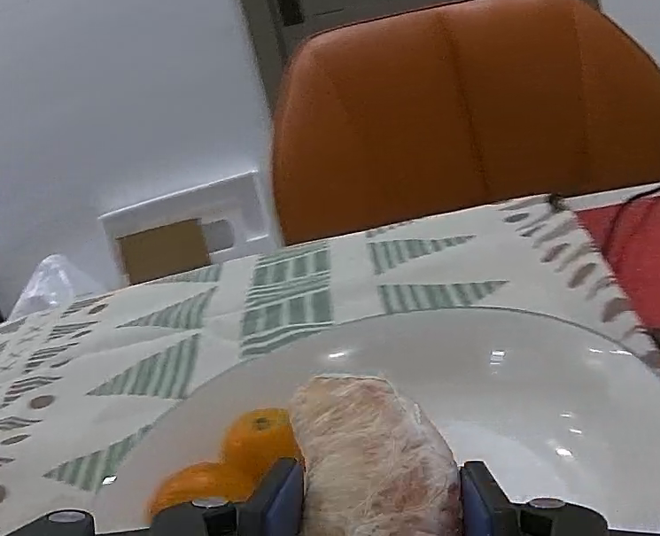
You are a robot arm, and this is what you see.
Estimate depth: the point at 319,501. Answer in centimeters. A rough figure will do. The camera is 13cm from the point at 319,501.
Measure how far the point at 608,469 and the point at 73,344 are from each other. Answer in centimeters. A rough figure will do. Estimated: 39cm.
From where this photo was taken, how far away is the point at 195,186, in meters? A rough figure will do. It's 1.75m away.
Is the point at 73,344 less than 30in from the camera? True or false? true
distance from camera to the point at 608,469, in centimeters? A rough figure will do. Estimated at 20cm.
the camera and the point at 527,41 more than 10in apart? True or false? true
